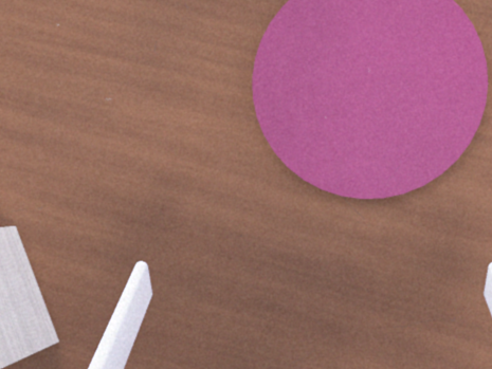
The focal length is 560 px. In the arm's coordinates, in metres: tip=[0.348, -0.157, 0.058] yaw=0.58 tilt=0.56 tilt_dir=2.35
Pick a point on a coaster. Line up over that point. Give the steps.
Coaster: at (369, 82)
Where the gripper would land: (337, 254)
Offset right in the image: about 0.012 m
Offset up in the image: about 0.066 m
Image right, in the arm's axes = (cos(yaw), sin(yaw)) = (cos(0.58), sin(0.58)) = (0.836, 0.548)
Image up, in the arm's axes = (-sin(yaw), cos(yaw)) = (-0.548, 0.836)
Move = offset right * image right + offset up * image up = 0.012 * (0.836, 0.548) + 0.066 * (-0.548, 0.836) = (-0.026, 0.062) m
Goal = tip + move = (0.348, -0.157) + (-0.026, 0.062) = (0.322, -0.095) m
Distance to move = sqrt((-0.026)^2 + 0.062^2) = 0.067 m
Already lined up (within 0.02 m)? 0.067 >= 0.02, so no
